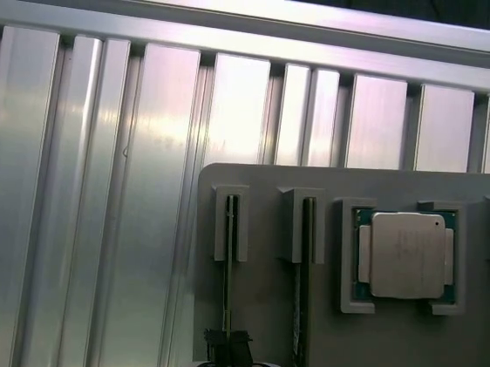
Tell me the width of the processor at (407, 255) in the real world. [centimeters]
5 centimeters or so.

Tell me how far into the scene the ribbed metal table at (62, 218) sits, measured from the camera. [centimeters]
Roughly 19 centimeters from the viewpoint.

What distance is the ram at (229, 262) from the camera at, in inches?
Its depth is about 6 inches.

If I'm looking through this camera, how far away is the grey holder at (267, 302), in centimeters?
That's 18 centimeters.

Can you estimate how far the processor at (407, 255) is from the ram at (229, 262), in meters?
Estimated: 0.09 meters.

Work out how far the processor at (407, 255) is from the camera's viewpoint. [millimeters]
Around 172 millimeters.

